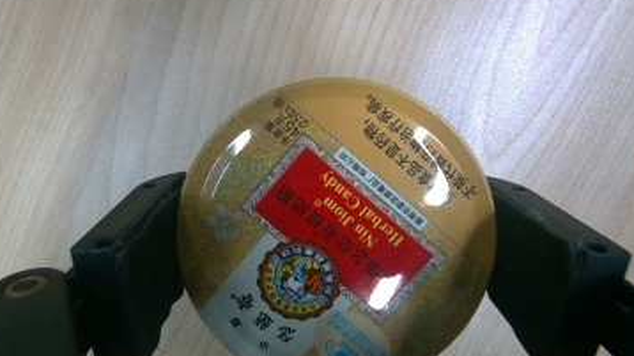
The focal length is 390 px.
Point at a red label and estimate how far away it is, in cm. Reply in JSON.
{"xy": [314, 206], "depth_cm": 8.0}
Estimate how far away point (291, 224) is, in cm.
8.1
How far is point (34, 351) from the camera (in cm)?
5.1
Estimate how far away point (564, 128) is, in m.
0.13
